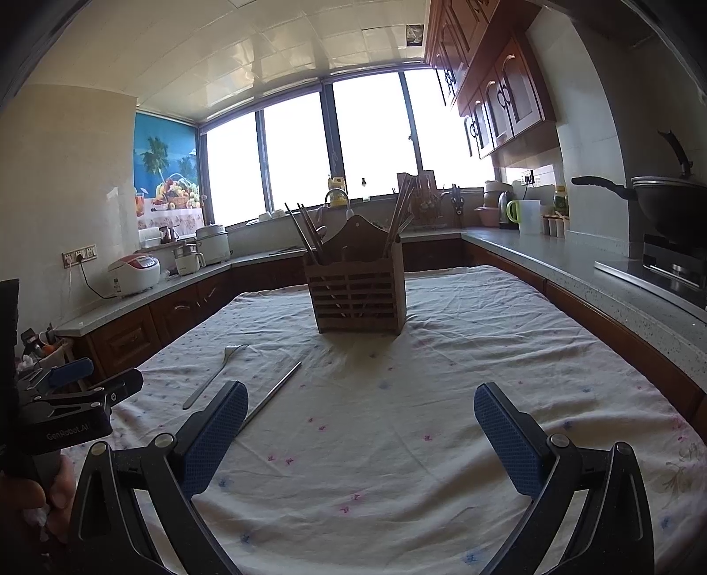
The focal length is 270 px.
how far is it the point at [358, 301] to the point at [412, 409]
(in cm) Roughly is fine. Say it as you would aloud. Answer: Twenty-one centimetres
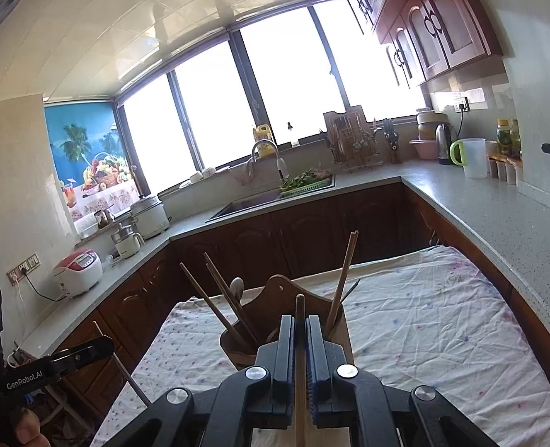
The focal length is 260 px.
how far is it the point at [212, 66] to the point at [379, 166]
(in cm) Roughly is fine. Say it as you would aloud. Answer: One hundred sixty-one centimetres
